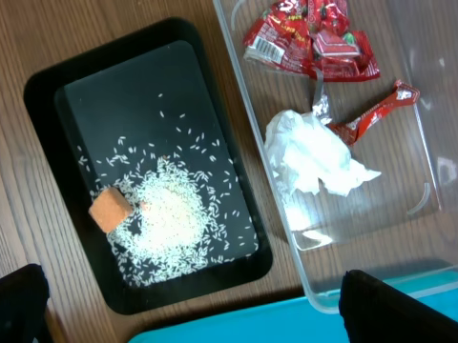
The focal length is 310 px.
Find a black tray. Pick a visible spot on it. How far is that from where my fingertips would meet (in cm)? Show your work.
Where the fingertips would meet: pixel (191, 282), depth ≈ 9.5 cm
Black tray: pixel (75, 136), depth ≈ 34.6 cm
Forward = object depth − fingertip depth = 34.6 − 9.5 = 25.1 cm
Right of the fingertips ≈ -13.2 cm
Down from the fingertips ≈ -7.4 cm
Straight-line distance = √(forward² + right² + down²) = √(25.1² + (-13.2)² + (-7.4)²) = 29.3 cm
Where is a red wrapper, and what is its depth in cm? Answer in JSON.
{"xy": [405, 95], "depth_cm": 29.7}
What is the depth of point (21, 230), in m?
0.372
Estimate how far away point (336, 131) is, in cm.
31.0
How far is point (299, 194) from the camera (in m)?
0.336
